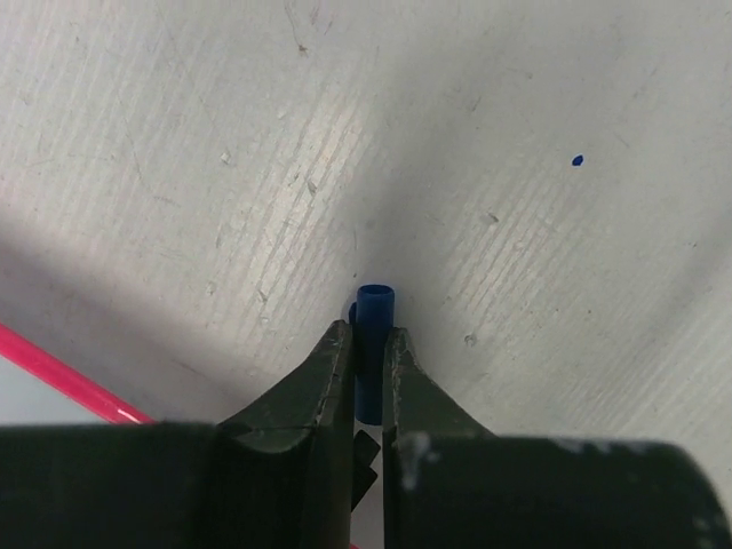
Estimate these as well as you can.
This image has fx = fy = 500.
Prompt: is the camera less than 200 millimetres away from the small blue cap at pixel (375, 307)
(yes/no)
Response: yes

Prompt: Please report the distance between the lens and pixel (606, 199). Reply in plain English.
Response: Roughly 134 millimetres.

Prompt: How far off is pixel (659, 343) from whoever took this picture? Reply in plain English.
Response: It's 145 millimetres away.

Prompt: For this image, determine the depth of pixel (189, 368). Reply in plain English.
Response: Roughly 159 millimetres from the viewpoint.

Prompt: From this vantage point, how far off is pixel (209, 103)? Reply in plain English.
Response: About 136 millimetres.

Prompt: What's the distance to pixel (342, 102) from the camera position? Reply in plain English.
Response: About 133 millimetres from the camera.

